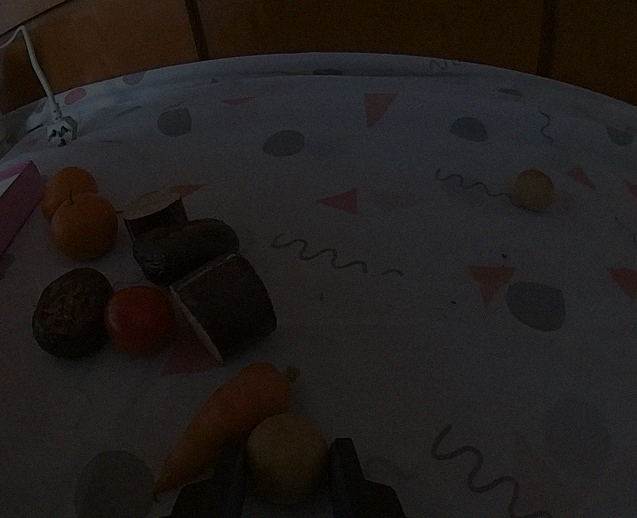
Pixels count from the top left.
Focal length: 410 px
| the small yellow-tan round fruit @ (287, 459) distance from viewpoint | 101 millimetres |
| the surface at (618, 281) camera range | 178 millimetres |
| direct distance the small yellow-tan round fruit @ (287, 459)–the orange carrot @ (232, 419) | 26 millimetres |
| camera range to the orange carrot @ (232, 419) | 118 millimetres |
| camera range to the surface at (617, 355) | 143 millimetres |
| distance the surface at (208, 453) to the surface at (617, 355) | 172 millimetres |
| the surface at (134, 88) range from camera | 421 millimetres |
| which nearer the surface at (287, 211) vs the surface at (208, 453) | the surface at (208, 453) |
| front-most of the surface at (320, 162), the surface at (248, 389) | the surface at (248, 389) |
